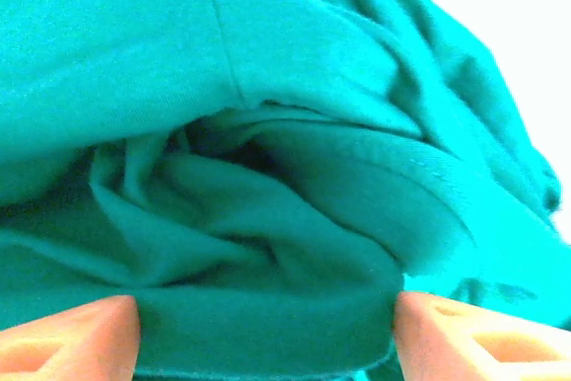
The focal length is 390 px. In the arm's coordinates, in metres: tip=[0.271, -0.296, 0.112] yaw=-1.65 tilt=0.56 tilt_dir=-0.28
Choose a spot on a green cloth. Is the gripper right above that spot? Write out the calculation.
Green cloth: pixel (109, 122)
Going straight down, the gripper lands at: (266, 311)
Offset right in the picture ≈ -0.038 m
Offset up in the picture ≈ 0.046 m
Picture right, in the arm's axes = (cos(yaw), sin(yaw)) = (cos(-1.65), sin(-1.65)) = (-0.079, -0.997)
Picture up, in the arm's axes = (-sin(yaw), cos(yaw)) = (0.997, -0.079)
Move = offset right × picture right + offset up × picture up = -0.038 × (-0.079, -0.997) + 0.046 × (0.997, -0.079) = (0.049, 0.034) m
Goal = tip + move = (0.271, -0.296) + (0.049, 0.034) = (0.320, -0.262) m
Length of the move = √(0.049² + 0.034²) = 0.060 m
Lined up (within 0.02 m)? 0.060 ≥ 0.02, so no
